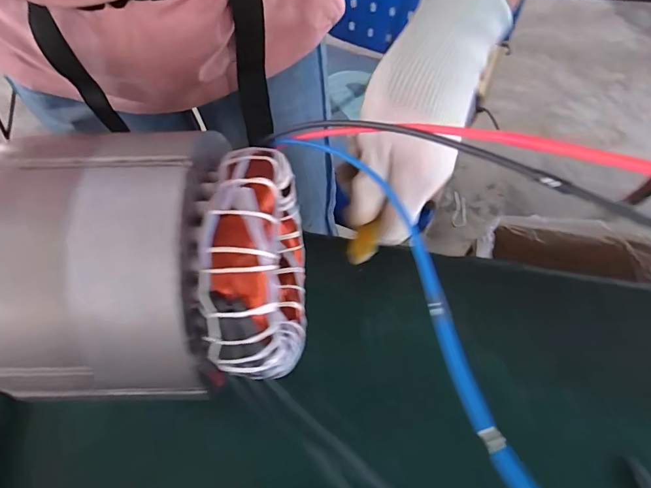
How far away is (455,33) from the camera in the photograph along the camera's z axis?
0.23 metres

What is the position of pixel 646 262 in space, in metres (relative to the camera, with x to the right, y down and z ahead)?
(0.547, 0.032, 0.663)

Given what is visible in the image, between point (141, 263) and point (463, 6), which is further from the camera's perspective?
point (463, 6)

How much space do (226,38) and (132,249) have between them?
268mm

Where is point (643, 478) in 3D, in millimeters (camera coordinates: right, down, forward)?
(198, 146, 241)

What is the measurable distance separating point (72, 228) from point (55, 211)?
0.044 ft

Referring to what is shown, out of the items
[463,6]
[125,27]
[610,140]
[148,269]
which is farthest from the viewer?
[610,140]

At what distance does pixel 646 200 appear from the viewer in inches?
47.74

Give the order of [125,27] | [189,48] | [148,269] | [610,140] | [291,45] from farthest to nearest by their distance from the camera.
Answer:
[610,140]
[291,45]
[189,48]
[125,27]
[148,269]

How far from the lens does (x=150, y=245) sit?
172 mm

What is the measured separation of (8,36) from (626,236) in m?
0.89

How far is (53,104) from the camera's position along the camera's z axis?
438 mm

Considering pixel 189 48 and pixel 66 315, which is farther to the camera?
pixel 189 48

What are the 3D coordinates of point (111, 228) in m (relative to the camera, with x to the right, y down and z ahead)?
(-0.092, -0.006, 0.173)

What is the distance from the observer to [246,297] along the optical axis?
0.598 feet

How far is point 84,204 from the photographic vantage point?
0.578ft

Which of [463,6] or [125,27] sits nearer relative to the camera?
[463,6]

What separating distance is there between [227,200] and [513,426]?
9.56 inches

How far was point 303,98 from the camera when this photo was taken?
494 mm

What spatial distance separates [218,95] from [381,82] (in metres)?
0.26

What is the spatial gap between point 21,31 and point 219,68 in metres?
0.16

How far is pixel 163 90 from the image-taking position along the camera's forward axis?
39.1cm

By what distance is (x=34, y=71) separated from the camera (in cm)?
40.9
